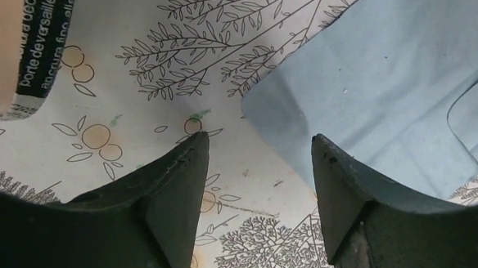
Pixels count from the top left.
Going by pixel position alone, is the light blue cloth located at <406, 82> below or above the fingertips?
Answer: In the camera image, the light blue cloth located at <406, 82> is above the fingertips.
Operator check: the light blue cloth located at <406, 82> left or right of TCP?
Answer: Right for the light blue cloth located at <406, 82>.
